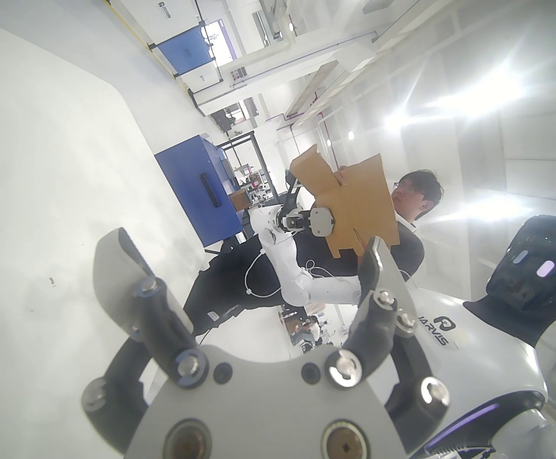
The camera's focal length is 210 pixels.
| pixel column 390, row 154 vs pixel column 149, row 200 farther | pixel column 390, row 154 |
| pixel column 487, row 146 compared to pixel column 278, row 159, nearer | pixel column 487, row 146 |
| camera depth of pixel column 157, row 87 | 3.30 metres |
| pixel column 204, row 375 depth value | 0.06 metres |
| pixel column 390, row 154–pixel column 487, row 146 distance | 2.20 metres |
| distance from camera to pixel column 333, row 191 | 0.39 metres |
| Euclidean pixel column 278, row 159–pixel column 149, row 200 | 7.68 metres |
